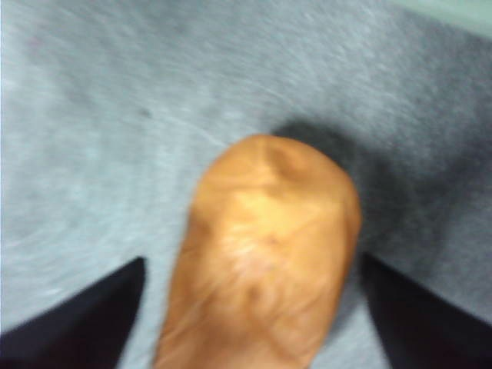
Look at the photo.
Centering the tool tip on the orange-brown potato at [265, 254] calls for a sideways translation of 0.2 centimeters right.
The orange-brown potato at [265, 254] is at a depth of 8.7 centimeters.
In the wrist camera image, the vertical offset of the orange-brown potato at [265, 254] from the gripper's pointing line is 2.4 centimeters up.
